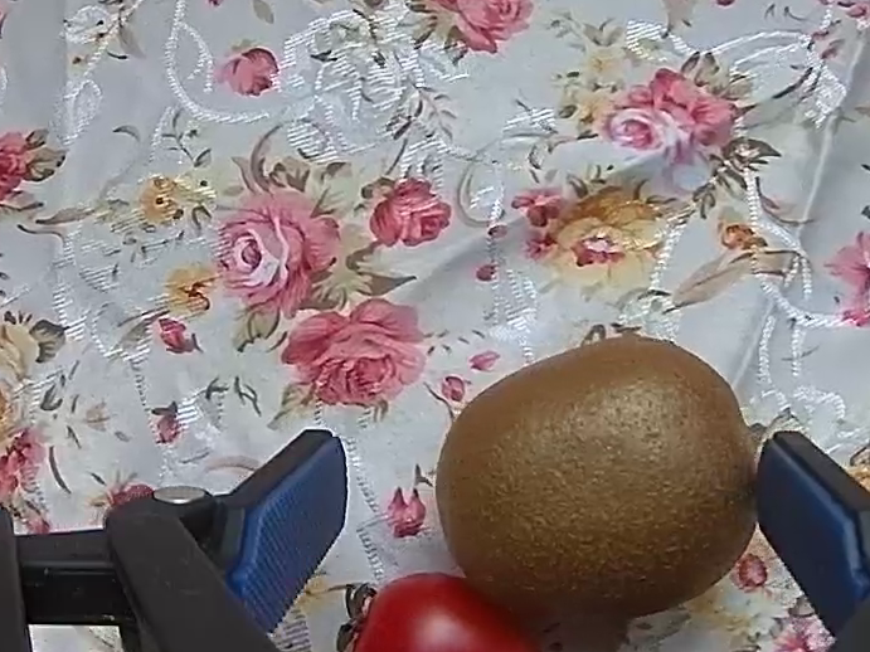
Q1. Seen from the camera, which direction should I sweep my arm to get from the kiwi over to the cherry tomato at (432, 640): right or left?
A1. left

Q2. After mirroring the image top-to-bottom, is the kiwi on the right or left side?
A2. right

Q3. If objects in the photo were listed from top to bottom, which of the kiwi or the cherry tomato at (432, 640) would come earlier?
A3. the kiwi

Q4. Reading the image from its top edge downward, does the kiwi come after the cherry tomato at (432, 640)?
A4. no

